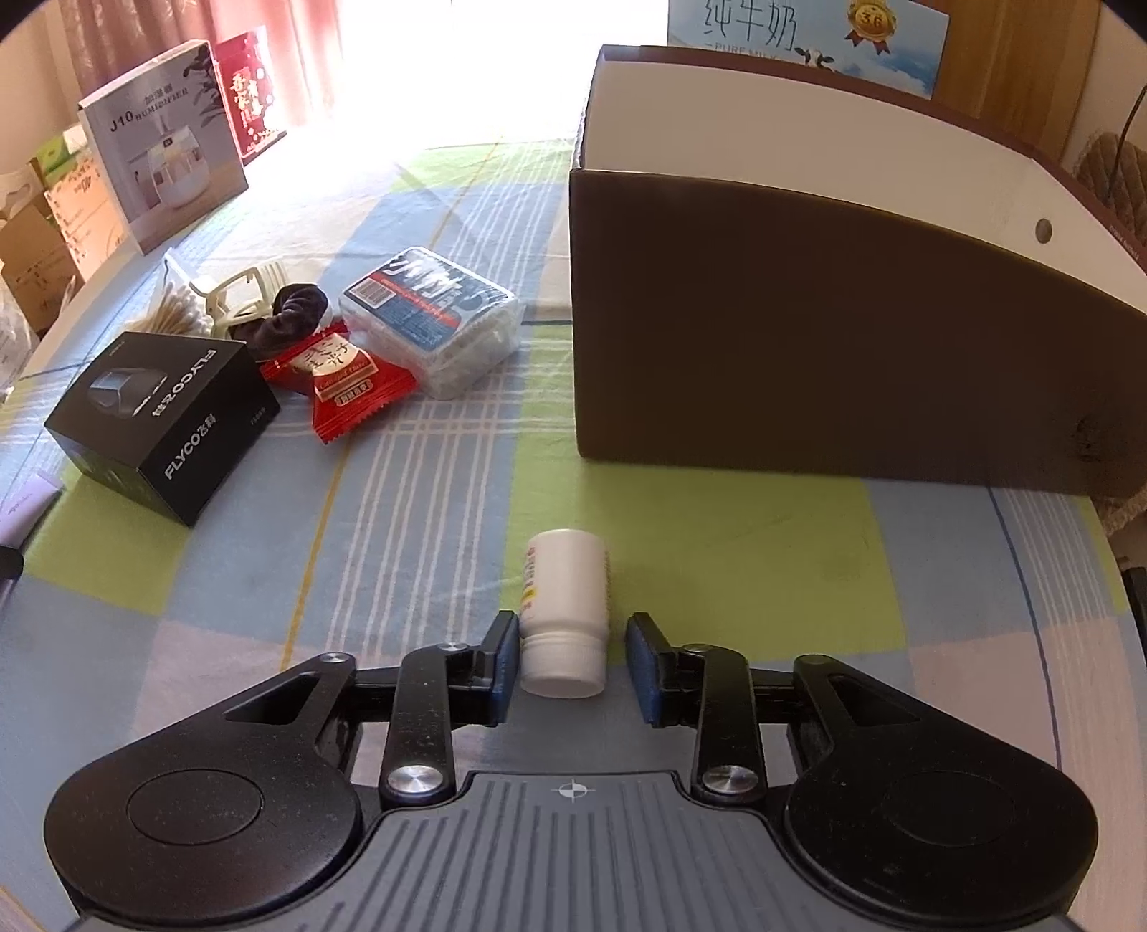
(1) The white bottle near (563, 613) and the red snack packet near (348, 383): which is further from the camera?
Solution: The red snack packet is the farther one.
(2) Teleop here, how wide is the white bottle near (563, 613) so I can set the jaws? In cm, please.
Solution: It's about 2.2 cm across.
